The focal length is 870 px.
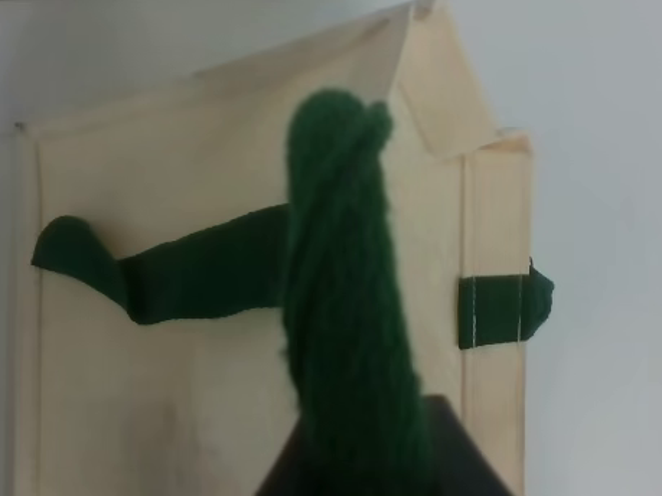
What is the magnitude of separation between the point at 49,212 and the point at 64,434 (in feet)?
0.36

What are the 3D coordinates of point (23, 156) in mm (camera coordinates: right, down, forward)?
(-157, -47, 453)

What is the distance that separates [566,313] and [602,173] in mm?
88

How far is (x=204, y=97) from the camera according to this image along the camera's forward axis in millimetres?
436

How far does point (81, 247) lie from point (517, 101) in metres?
0.26

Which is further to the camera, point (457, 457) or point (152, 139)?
point (152, 139)

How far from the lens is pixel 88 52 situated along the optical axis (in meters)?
0.47

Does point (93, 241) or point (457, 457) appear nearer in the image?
point (457, 457)

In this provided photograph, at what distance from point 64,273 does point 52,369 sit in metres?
0.05

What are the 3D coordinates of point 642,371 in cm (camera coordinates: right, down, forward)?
(17.9, 7.1, 50.1)

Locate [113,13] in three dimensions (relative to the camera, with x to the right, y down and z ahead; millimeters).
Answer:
(-118, -127, 480)

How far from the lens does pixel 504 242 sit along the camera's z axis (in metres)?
0.46

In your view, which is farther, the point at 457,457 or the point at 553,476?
the point at 553,476

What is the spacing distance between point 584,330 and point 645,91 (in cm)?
15.4

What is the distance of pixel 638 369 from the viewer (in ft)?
1.64

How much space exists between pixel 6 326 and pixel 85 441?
0.235ft

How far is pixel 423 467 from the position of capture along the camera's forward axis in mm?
98

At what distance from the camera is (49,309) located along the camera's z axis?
0.44m

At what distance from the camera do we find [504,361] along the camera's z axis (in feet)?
1.53

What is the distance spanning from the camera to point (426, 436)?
10.4cm

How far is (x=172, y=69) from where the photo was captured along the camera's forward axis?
0.48m
